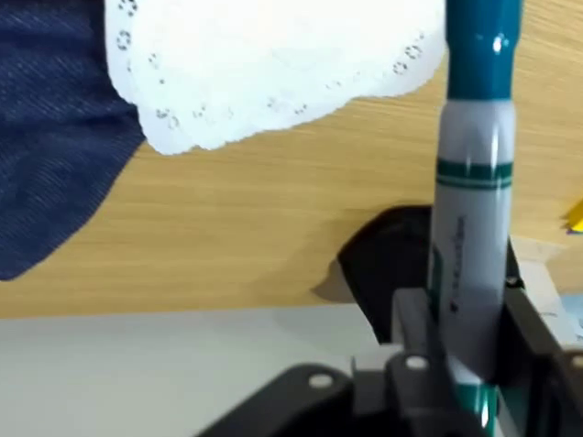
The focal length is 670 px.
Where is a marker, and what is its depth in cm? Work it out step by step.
Pixel: (479, 224)
Edge pixels: (436, 179), (511, 182)
Size in pixels = sqrt((511 - 436)^2 + (182 - 179)^2) = 75 px
True size: about 1.6 cm
Distance = focal length * true size / size in pixels = 670 * 1.6 / 75 = 14.3 cm
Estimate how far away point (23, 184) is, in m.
0.445
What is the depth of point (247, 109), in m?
0.509
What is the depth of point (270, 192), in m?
0.652
